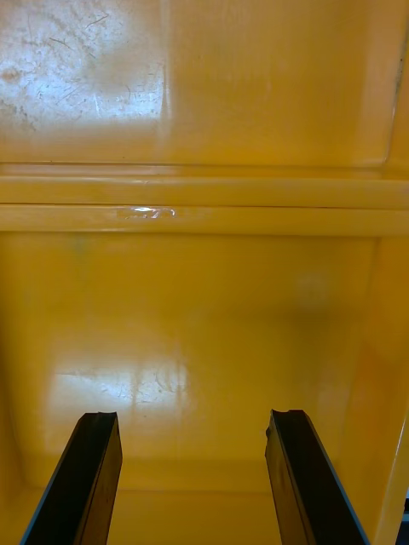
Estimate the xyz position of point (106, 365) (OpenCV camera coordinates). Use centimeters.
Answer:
(-7.6, 8.6, 28.3)

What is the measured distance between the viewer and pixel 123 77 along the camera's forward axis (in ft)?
0.714

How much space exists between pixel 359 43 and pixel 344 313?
0.617ft

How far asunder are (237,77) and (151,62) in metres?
0.057

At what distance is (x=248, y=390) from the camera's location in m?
0.288

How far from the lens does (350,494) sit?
0.947 feet

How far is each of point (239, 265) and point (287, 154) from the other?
8.6 cm

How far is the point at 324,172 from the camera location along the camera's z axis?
0.700 ft

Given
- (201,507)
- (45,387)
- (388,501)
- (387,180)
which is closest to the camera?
(387,180)

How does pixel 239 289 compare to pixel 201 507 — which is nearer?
pixel 239 289

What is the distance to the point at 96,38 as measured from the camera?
0.211m

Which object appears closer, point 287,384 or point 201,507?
point 287,384

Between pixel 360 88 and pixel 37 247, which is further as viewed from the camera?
pixel 37 247

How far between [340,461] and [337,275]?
0.181m

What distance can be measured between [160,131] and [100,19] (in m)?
0.076

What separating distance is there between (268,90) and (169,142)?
2.89 inches

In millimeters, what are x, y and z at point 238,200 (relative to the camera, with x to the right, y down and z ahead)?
(22, -34, 177)

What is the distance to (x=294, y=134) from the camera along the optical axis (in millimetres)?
226

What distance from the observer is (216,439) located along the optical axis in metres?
0.305

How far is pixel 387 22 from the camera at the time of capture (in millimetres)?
206

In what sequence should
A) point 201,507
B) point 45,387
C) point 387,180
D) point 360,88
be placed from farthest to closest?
1. point 201,507
2. point 45,387
3. point 360,88
4. point 387,180

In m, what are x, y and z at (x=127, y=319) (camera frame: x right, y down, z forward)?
(-0.055, 0.045, 0.269)

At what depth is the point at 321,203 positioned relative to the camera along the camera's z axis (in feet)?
0.579
